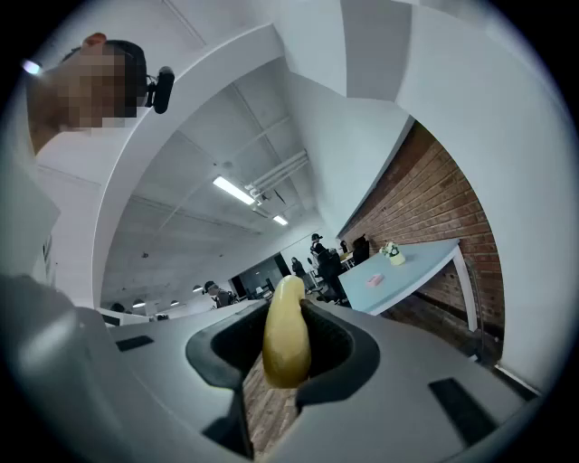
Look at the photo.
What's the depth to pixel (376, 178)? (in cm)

96.3

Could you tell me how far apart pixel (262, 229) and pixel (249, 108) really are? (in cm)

483.3

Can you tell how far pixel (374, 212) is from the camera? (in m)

1.531

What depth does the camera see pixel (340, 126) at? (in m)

0.908

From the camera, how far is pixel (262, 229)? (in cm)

594.4

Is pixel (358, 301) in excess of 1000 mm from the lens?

No.

